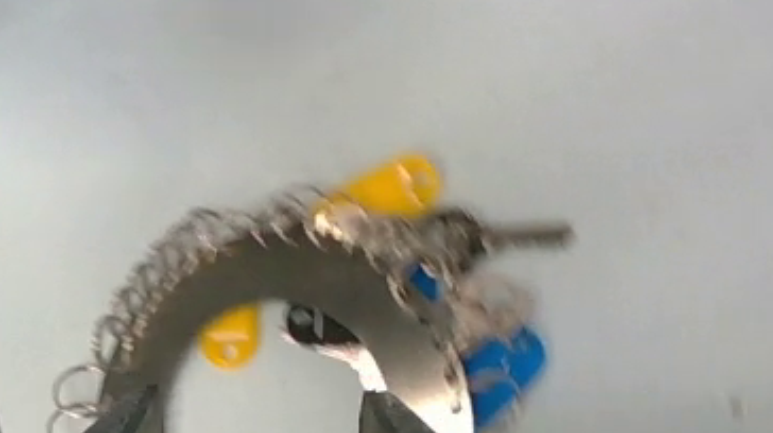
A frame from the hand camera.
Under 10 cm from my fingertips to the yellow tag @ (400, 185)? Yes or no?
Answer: No
